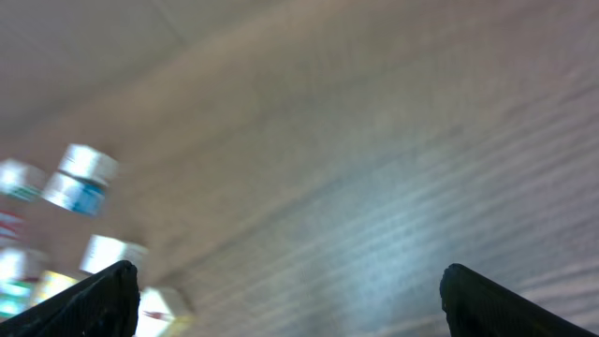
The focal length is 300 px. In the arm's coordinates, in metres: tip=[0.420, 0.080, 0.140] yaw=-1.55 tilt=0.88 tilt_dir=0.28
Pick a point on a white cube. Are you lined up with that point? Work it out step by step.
White cube: pixel (86, 164)
Going straight down, the gripper lands at: (355, 291)
Gap right in the picture ≈ -0.277 m
Gap up in the picture ≈ 0.126 m
Picture right, in the arm's axes = (cos(yaw), sin(yaw)) = (cos(-1.55), sin(-1.55)) = (0.021, -1.000)
Picture up, in the arm's axes = (-sin(yaw), cos(yaw)) = (1.000, 0.021)
Move = gap right * picture right + gap up * picture up = -0.277 * (0.021, -1.000) + 0.126 * (1.000, 0.021) = (0.120, 0.280) m
Goal = tip + move = (0.420, 0.080) + (0.120, 0.280) = (0.540, 0.360) m
Distance to move = sqrt(0.120^2 + 0.280^2) = 0.305 m
Lined up (within 0.02 m)? 0.305 >= 0.02, so no
